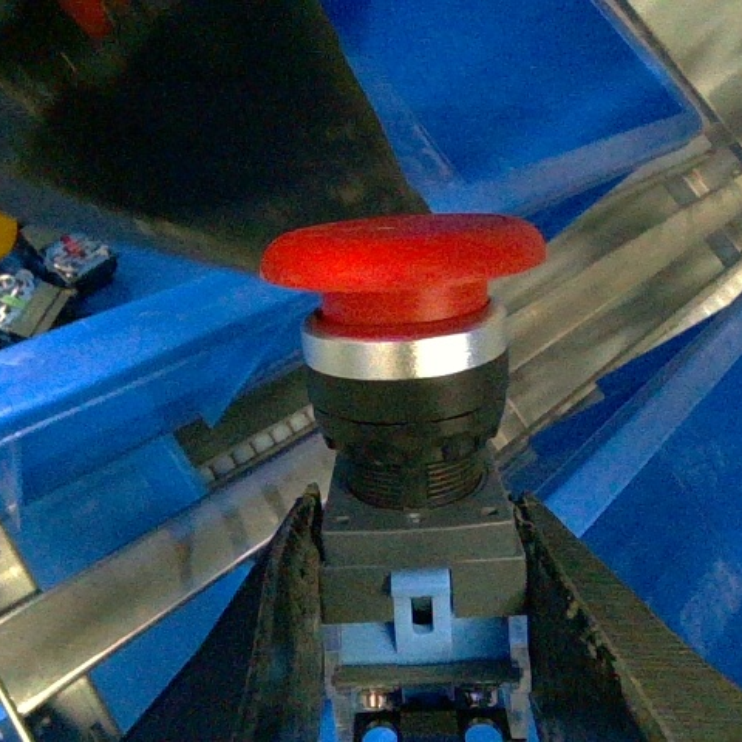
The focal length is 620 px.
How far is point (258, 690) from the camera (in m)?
0.063
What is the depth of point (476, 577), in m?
0.083
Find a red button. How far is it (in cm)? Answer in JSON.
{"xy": [388, 269], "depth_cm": 7.4}
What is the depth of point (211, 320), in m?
0.181
